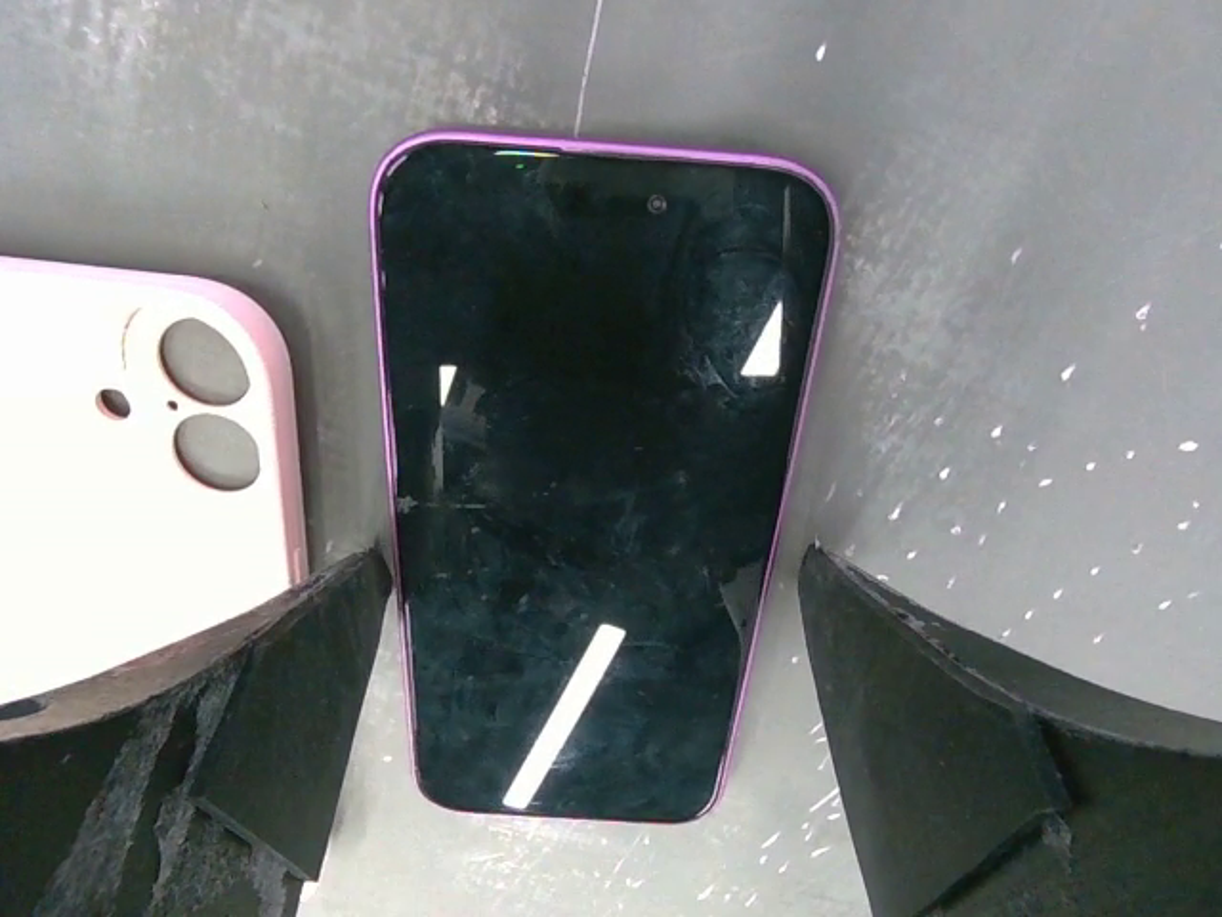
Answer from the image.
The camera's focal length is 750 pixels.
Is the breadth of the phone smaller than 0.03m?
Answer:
no
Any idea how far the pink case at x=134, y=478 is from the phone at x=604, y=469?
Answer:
0.090m
